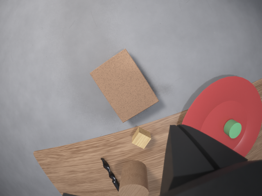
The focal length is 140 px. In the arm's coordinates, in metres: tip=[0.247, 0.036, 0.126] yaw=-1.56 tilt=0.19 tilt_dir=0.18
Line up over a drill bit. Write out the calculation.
Drill bit: at (110, 174)
Going straight down, the gripper lands at: (155, 102)
Error right in the picture ~ -0.080 m
Error up in the picture ~ -0.159 m
Picture right, in the arm's axes = (cos(yaw), sin(yaw)) = (cos(-1.56), sin(-1.56)) = (0.011, -1.000)
Picture up, in the arm's axes = (-sin(yaw), cos(yaw)) = (1.000, 0.011)
Move = error right * picture right + error up * picture up = -0.080 * (0.011, -1.000) + (-0.159) * (1.000, 0.011) = (-0.160, 0.078) m
Target = tip + move = (0.247, 0.036) + (-0.160, 0.078) = (0.087, 0.114) m
Length of the move = sqrt((-0.160)**2 + 0.078**2) = 0.178 m
Already lined up (within 0.02 m)? 0.178 >= 0.02, so no
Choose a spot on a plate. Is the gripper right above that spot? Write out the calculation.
Plate: at (226, 108)
Going straight down, the gripper lands at: (155, 102)
Error right in the picture ~ 0.147 m
Error up in the picture ~ -0.018 m
Picture right, in the arm's axes = (cos(yaw), sin(yaw)) = (cos(-1.56), sin(-1.56)) = (0.011, -1.000)
Picture up, in the arm's axes = (-sin(yaw), cos(yaw)) = (1.000, 0.011)
Move = error right * picture right + error up * picture up = 0.147 * (0.011, -1.000) + (-0.018) * (1.000, 0.011) = (-0.016, -0.147) m
Target = tip + move = (0.247, 0.036) + (-0.016, -0.147) = (0.231, -0.111) m
Length of the move = sqrt((-0.016)**2 + (-0.147)**2) = 0.148 m
Lined up (within 0.02 m)? 0.148 >= 0.02, so no
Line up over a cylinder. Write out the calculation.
Cylinder: at (133, 180)
Going straight down, the gripper lands at: (155, 102)
Error right in the picture ~ -0.031 m
Error up in the picture ~ -0.125 m
Picture right, in the arm's axes = (cos(yaw), sin(yaw)) = (cos(-1.56), sin(-1.56)) = (0.011, -1.000)
Picture up, in the arm's axes = (-sin(yaw), cos(yaw)) = (1.000, 0.011)
Move = error right * picture right + error up * picture up = -0.031 * (0.011, -1.000) + (-0.125) * (1.000, 0.011) = (-0.125, 0.030) m
Target = tip + move = (0.247, 0.036) + (-0.125, 0.030) = (0.122, 0.066) m
Length of the move = sqrt((-0.125)**2 + 0.030**2) = 0.129 m
Already lined up (within 0.02 m)? 0.129 >= 0.02, so no
